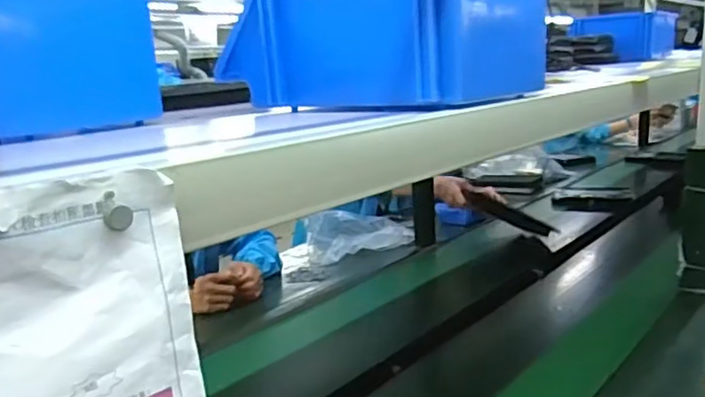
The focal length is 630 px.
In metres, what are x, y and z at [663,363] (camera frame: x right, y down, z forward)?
(0.526, 0.279, 1.030)

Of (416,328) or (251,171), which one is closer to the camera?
(251,171)

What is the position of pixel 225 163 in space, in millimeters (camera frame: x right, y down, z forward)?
(-78, -21, 395)

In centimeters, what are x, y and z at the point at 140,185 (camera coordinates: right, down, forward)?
(-10.6, -0.6, 32.1)

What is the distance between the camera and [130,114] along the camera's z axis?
65.9 centimetres

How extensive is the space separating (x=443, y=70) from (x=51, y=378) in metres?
0.395

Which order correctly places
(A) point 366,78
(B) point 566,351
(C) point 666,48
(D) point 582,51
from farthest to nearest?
(C) point 666,48, (D) point 582,51, (B) point 566,351, (A) point 366,78

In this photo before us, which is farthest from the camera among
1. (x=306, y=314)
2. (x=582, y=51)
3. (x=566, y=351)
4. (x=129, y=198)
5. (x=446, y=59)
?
(x=582, y=51)

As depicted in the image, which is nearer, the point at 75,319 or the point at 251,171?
the point at 75,319

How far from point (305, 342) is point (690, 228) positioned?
2.723 feet

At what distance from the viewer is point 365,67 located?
680 mm

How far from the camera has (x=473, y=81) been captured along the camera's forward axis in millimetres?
592

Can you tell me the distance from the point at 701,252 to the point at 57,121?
3.974 feet

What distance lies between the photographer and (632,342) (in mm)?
1078

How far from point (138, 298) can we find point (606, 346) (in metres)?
0.968

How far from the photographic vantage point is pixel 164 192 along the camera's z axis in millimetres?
329

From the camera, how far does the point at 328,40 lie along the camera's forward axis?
0.681m

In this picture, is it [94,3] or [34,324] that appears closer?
[34,324]

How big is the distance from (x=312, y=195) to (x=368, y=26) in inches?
11.74

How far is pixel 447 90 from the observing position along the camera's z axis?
1.830 ft

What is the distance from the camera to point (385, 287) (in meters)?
1.454

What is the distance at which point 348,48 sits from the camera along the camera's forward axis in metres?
0.678

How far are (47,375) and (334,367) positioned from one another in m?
1.052
